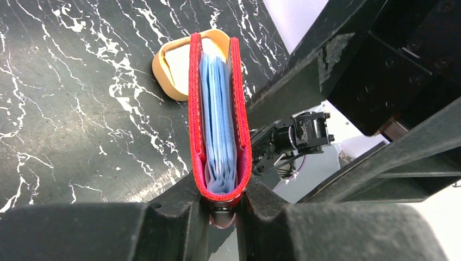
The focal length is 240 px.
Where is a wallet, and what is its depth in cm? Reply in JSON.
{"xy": [221, 194], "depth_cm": 8.3}
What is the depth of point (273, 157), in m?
0.564
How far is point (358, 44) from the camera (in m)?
0.131
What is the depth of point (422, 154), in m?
0.084
